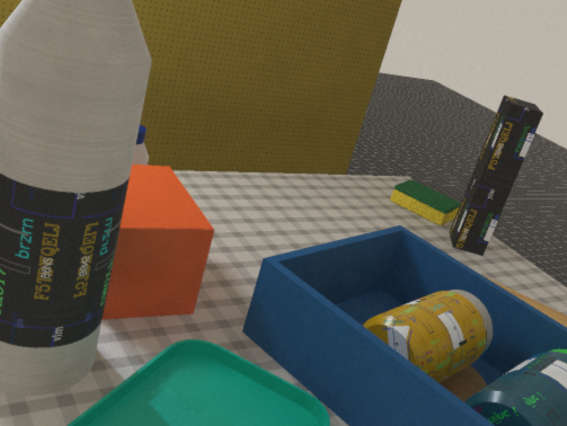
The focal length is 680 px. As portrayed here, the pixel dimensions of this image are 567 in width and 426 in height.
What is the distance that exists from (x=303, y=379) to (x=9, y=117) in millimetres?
300

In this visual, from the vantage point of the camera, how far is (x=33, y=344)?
45.1 cm

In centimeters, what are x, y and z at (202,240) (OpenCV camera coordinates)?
(-6.7, 2.3, 56.7)

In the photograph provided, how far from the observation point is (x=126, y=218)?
544mm

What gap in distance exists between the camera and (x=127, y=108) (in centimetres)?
40.8

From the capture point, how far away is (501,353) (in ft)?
2.083

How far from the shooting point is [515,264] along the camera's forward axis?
0.891 meters

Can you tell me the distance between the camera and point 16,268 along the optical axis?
427mm

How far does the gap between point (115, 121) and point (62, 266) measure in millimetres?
100

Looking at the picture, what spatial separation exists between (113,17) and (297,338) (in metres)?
0.289

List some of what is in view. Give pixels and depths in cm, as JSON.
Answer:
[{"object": "box", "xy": [158, 248], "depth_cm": 55.2}, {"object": "bottle", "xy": [56, 168], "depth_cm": 40.0}, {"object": "jar", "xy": [436, 331], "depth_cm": 53.7}, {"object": "sponge", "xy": [425, 202], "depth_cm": 94.6}]

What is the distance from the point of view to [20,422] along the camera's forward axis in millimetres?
447

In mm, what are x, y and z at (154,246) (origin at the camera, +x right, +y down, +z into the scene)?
(-103, 27, 549)

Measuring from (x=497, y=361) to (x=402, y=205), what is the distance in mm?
364

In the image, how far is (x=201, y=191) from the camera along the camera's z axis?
0.840 meters

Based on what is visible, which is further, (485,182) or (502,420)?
(485,182)
